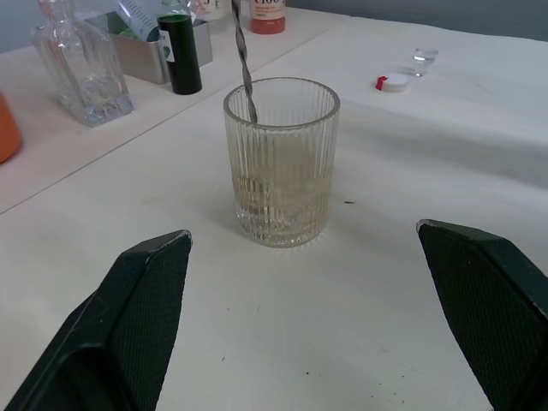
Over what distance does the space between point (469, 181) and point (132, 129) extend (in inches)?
13.33

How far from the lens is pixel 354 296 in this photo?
8.12 inches

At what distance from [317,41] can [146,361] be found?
0.591 m

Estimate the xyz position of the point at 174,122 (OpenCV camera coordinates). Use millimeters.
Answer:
(-110, -91, 378)

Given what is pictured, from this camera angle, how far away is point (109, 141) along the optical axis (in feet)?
1.158

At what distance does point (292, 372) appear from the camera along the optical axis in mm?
173

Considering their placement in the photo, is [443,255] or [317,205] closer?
[443,255]

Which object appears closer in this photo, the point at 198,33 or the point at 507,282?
the point at 507,282

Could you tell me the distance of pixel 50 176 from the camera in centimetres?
31.1

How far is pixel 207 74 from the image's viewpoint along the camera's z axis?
1.538ft

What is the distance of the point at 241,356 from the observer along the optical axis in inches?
7.11

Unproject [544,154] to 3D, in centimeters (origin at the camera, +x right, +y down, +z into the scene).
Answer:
(25.0, -4.5, 30.5)

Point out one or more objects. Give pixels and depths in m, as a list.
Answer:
- small white cap (394, 81): 0.408 m

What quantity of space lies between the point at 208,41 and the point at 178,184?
284 millimetres

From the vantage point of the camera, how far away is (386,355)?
17.7 cm

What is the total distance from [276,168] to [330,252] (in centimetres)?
7.7

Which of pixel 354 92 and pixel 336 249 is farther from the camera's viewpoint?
pixel 354 92

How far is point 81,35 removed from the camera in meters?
0.329
